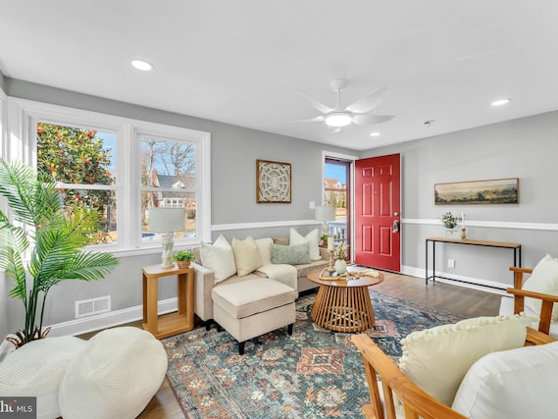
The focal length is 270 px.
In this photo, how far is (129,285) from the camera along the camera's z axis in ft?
9.85

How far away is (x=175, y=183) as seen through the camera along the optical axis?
343 centimetres

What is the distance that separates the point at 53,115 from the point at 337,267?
3.26 meters

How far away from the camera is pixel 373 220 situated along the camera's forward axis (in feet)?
17.1

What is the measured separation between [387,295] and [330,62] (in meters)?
3.04

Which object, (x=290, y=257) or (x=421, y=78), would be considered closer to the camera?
(x=421, y=78)

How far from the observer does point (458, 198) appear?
419 cm

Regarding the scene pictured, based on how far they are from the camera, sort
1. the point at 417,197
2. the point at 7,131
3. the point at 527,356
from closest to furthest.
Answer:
1. the point at 527,356
2. the point at 7,131
3. the point at 417,197

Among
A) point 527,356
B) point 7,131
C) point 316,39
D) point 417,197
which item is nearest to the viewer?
point 527,356

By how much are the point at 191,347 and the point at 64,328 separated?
1.33 m

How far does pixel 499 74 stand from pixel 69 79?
3922mm

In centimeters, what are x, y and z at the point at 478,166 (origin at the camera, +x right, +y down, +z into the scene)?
(302, -65, 400)

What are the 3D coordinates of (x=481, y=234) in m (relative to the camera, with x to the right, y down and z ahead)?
(3.07, 0.37, 4.00)

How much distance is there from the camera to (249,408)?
5.56 ft

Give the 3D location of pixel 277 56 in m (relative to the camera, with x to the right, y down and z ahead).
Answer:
(-0.01, -1.21, 2.10)

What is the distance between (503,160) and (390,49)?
299 cm

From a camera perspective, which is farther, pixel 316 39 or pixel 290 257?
pixel 290 257

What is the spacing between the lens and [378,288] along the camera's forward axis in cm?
400

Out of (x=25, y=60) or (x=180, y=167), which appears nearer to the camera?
(x=25, y=60)

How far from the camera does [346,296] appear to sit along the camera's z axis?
2.71 m

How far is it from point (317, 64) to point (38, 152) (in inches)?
110

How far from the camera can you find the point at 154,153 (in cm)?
330

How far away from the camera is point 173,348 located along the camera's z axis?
2.41m
